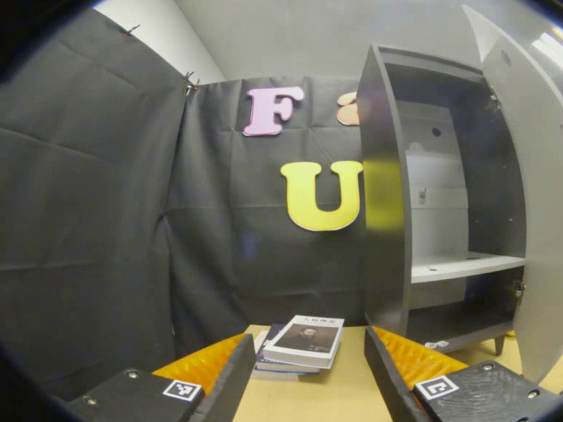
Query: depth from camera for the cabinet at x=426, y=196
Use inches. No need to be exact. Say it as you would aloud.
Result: Twenty-seven inches
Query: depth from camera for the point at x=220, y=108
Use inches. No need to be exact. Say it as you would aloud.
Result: Forty-three inches
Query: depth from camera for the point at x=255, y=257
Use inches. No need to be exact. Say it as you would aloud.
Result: Thirty-eight inches
